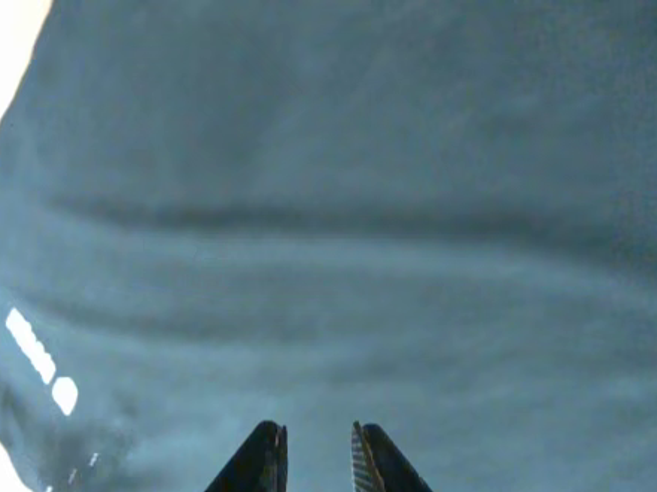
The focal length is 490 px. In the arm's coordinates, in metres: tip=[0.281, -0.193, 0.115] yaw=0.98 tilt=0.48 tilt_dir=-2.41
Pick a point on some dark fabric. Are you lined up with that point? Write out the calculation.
Dark fabric: at (417, 216)
Going straight down, the gripper lands at: (456, 267)
Offset right in the picture ≈ -0.018 m
Offset up in the picture ≈ 0.019 m
Picture right, in the arm's axes = (cos(yaw), sin(yaw)) = (cos(0.98), sin(0.98)) = (0.557, 0.830)
Picture up, in the arm's axes = (-sin(yaw), cos(yaw)) = (-0.830, 0.557)
Move = offset right × picture right + offset up × picture up = -0.018 × (0.557, 0.830) + 0.019 × (-0.830, 0.557) = (-0.026, -0.004) m
Goal = tip + move = (0.281, -0.193) + (-0.026, -0.004) = (0.255, -0.197) m
Length of the move = √((-0.026)² + (-0.004)²) = 0.026 m
Lined up (within 0.02 m)? 0.026 ≥ 0.02, so no
